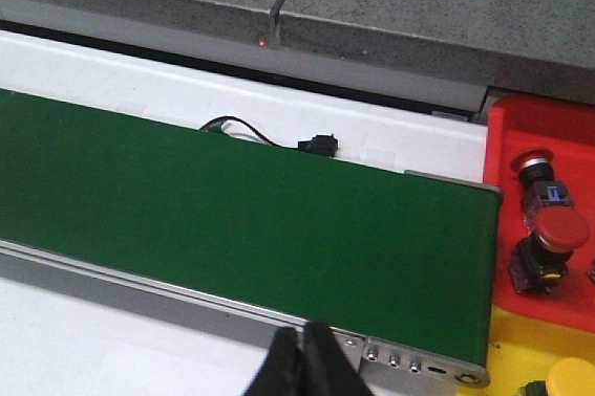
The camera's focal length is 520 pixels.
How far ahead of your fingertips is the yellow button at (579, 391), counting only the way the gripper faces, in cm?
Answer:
Roughly 15.7 cm.
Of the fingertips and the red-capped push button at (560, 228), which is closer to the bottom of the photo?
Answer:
The fingertips.
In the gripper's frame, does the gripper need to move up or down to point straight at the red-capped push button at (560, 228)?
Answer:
Down.
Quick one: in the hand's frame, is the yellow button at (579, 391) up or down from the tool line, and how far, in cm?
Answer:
Down 13.0 cm.
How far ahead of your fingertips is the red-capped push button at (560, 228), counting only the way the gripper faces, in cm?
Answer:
Roughly 25.7 cm.
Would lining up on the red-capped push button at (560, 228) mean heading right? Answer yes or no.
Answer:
Yes.
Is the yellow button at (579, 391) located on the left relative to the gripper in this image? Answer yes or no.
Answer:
No.
